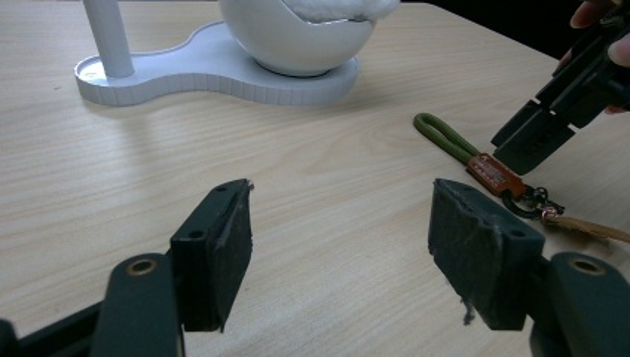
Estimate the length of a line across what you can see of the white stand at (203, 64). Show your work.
Actual span ≈ 20.4 cm
Edge pixels: (98, 51), (353, 84)
Apparent span = √((353 - 98)² + (84 - 51)²) = 257 px
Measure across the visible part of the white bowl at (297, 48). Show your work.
Actual span ≈ 10.8 cm
Edge pixels: (225, 24), (356, 54)
Apparent span = √((356 - 225)² + (54 - 24)²) = 134 px
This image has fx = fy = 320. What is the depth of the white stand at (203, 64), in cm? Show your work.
Distance from the camera = focal length · actual span / apparent span = 320 · 20.4 / 257 = 25.4 cm
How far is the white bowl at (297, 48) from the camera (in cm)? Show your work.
Distance from the camera = focal length · actual span / apparent span = 320 · 10.8 / 134 = 25.8 cm
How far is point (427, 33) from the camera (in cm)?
49.3
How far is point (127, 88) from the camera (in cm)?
22.9
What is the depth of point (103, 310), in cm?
5.4
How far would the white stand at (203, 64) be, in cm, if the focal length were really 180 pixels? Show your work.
Distance from the camera = focal length · actual span / apparent span = 180 · 20.4 / 257 = 14.3 cm
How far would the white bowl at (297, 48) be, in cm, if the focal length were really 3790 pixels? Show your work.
Distance from the camera = focal length · actual span / apparent span = 3790 · 10.8 / 134 = 305.5 cm
